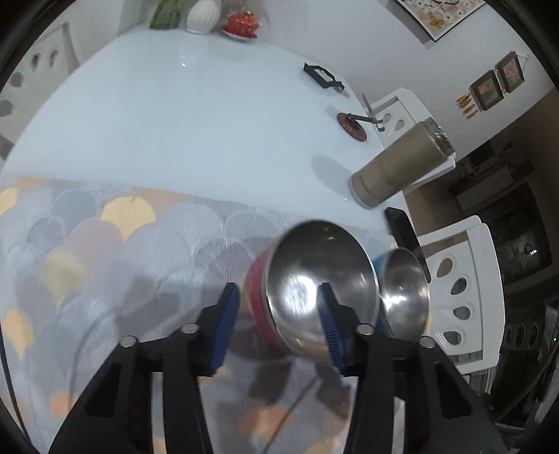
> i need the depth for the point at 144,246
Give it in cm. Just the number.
16.2
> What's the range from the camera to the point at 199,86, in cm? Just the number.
28.2
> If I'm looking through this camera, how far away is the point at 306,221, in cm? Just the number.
16.9
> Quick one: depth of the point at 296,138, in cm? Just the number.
33.1
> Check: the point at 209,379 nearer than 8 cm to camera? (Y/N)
N
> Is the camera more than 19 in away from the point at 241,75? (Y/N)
N
